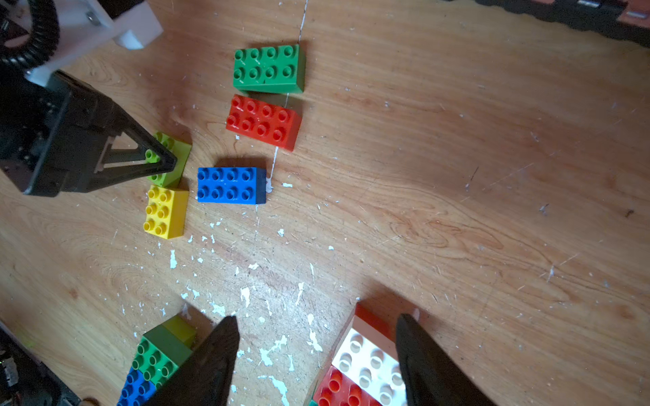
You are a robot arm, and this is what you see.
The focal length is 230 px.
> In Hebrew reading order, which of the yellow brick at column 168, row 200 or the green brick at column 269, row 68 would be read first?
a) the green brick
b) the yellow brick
a
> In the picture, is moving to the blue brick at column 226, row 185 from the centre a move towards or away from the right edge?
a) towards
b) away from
b
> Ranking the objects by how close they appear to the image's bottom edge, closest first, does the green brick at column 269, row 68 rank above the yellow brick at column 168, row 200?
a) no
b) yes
a
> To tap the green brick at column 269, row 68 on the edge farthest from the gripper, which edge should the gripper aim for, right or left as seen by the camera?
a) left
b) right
a
